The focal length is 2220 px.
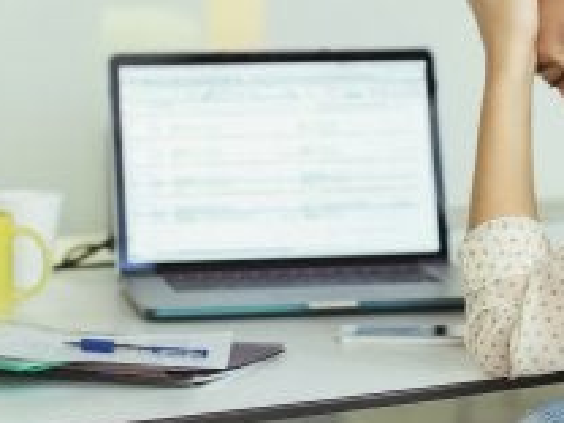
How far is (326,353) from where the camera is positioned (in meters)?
1.84

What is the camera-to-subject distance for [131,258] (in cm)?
223

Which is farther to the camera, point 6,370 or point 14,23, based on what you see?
point 14,23

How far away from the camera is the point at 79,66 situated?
2.47m

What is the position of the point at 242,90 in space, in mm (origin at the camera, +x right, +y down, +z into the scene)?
(-40, -123, 2275)

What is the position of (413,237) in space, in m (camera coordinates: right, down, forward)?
(0.13, 0.03, 2.27)

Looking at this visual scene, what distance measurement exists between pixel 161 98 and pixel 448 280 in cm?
35

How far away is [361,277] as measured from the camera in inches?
86.2

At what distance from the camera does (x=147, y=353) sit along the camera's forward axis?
173 centimetres

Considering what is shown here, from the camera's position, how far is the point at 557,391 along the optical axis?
2925 mm

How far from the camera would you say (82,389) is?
1690 mm

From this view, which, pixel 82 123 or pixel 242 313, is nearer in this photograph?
pixel 242 313

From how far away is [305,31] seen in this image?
259 centimetres

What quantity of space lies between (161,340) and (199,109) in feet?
1.72

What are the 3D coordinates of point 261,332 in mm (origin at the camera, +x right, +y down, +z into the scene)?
(-18, 106, 1957)

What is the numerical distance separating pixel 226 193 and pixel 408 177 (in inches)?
7.4

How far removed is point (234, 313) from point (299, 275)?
184mm

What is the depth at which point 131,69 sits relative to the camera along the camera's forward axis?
2.27 meters

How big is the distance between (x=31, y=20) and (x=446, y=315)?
0.67m

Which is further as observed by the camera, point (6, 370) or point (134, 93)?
point (134, 93)

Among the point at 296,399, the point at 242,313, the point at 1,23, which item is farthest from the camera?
the point at 1,23

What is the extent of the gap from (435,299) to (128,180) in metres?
0.37

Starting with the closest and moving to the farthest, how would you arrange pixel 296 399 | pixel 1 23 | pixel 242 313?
pixel 296 399
pixel 242 313
pixel 1 23
